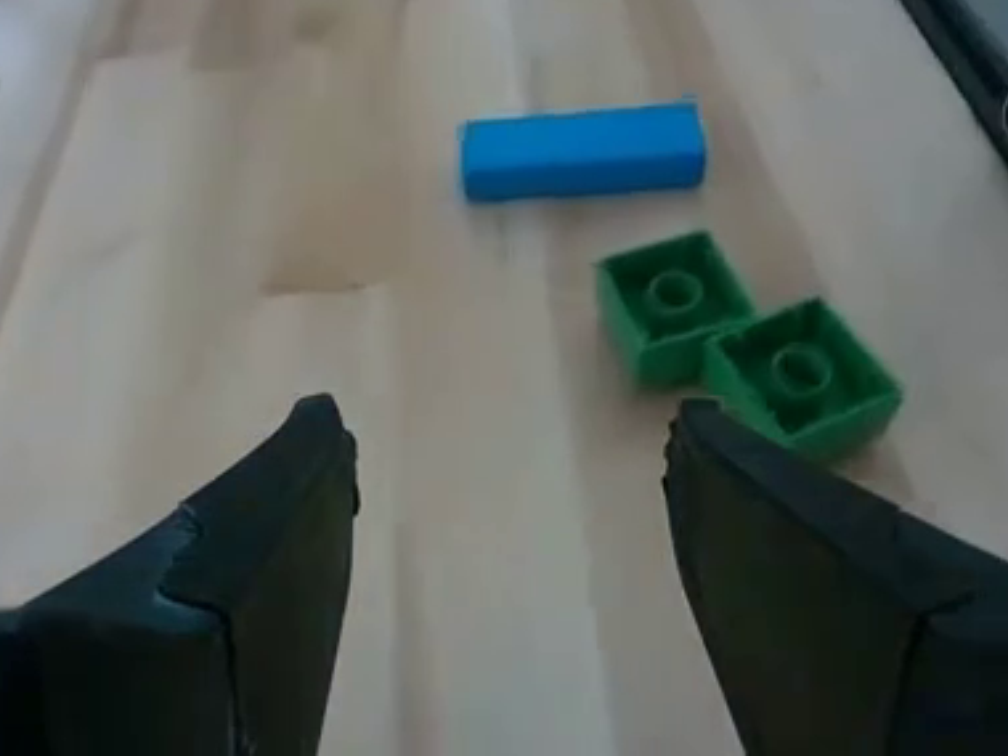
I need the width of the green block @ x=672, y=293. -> 35 millimetres
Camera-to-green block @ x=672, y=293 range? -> 225 millimetres
